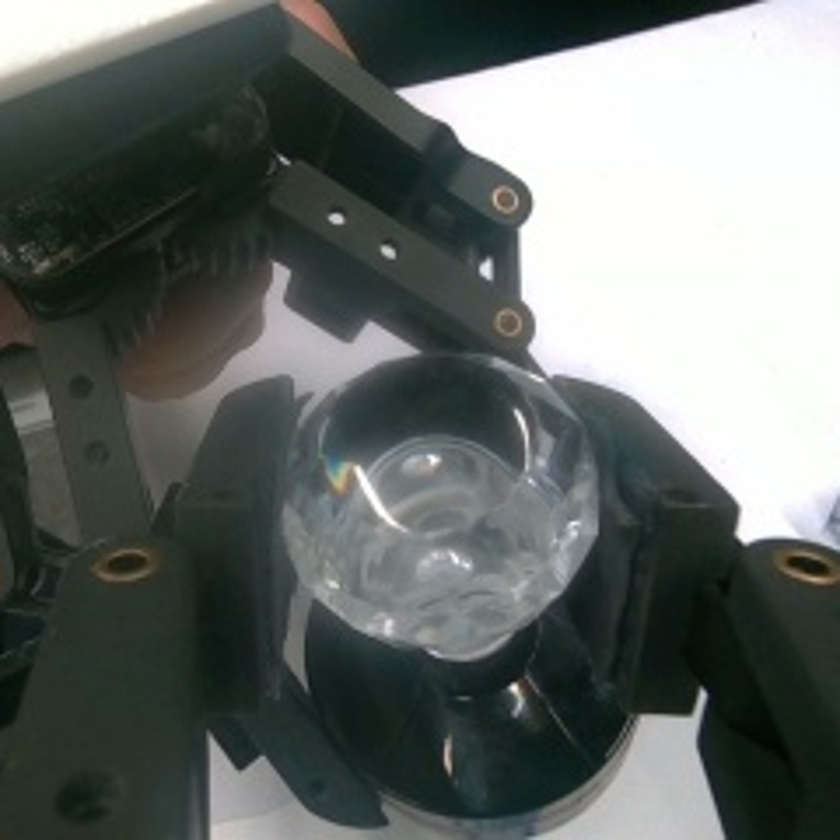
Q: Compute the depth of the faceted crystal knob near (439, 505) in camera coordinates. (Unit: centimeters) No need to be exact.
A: 8 cm.
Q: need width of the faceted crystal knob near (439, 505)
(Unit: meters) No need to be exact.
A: 0.04 m.
